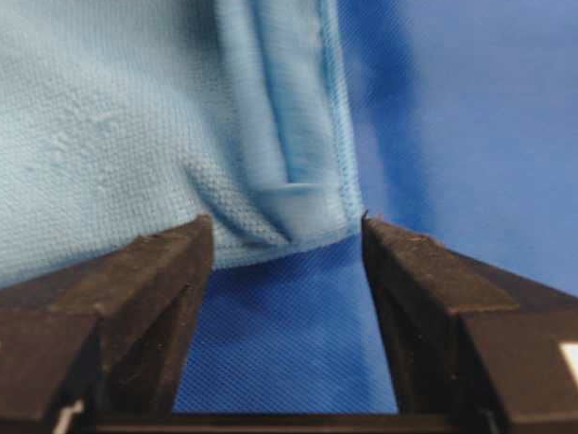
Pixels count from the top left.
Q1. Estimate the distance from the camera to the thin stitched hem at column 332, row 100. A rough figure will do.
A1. Around 20 centimetres.

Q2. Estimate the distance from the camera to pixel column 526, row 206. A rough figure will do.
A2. Around 20 centimetres.

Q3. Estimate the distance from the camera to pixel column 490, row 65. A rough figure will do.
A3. Around 22 centimetres.

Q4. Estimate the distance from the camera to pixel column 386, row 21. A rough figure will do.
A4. Around 23 centimetres.

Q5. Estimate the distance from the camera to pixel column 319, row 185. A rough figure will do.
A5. Around 18 centimetres.

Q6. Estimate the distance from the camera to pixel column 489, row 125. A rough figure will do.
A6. Around 21 centimetres.

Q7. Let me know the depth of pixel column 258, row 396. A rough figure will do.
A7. Depth: 19 centimetres.

